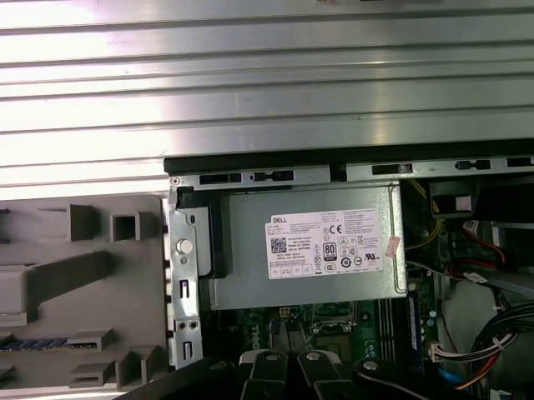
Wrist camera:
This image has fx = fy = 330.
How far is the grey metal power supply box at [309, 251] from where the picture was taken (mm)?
221 mm
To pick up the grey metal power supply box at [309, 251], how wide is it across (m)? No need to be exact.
0.08 m
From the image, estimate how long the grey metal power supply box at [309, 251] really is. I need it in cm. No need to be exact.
11 cm
